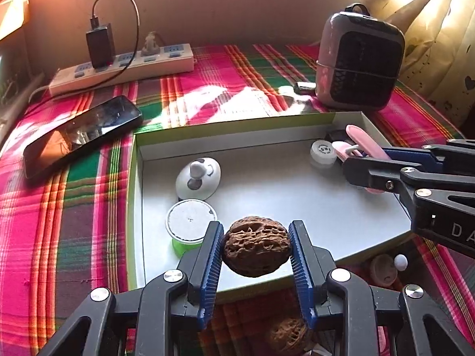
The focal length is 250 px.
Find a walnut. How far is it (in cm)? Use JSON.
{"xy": [258, 244], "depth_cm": 9.6}
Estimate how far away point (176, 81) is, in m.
0.34
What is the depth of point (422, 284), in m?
0.16
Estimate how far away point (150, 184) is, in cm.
20.9
